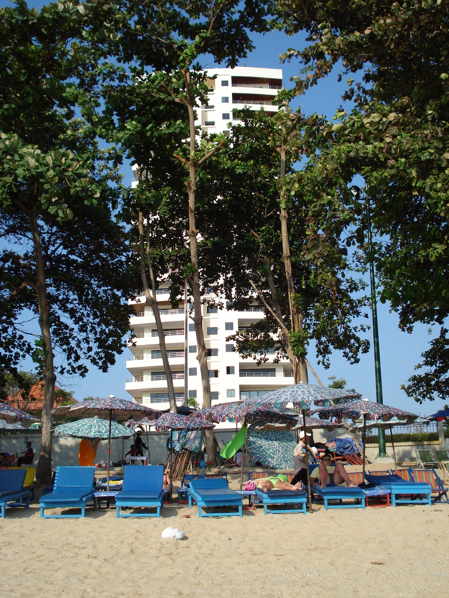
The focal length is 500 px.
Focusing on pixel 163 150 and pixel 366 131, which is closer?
pixel 366 131

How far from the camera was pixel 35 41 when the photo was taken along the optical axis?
43.6ft

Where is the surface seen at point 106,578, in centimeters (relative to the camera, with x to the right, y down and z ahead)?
(-139, 331, 592)

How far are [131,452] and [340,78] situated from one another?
14.3 metres

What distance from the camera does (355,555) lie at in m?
7.08

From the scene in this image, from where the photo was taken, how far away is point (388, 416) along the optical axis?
1135 centimetres

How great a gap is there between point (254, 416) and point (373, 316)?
8.99 m

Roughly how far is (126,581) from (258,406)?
5.09 m

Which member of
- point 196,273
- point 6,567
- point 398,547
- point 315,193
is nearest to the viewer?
point 6,567

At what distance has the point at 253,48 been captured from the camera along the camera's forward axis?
1691cm

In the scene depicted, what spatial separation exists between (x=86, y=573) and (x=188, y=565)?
4.32 feet

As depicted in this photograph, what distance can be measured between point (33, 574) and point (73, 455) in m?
17.4

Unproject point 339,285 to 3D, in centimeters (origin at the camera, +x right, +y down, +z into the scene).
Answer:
(431, -51, 1877)

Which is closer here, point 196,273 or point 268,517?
point 268,517

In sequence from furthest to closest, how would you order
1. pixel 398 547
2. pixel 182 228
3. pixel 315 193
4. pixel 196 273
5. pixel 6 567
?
pixel 182 228 > pixel 196 273 > pixel 315 193 > pixel 398 547 > pixel 6 567

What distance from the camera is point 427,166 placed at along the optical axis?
10.4m

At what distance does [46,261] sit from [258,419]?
33.5 ft

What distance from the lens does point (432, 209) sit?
35.1 ft

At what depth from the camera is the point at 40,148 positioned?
13.6 meters

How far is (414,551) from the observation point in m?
7.30

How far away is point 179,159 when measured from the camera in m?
16.7

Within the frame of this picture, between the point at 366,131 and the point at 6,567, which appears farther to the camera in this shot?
the point at 366,131

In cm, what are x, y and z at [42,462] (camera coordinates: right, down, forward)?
(-505, 454, 1391)
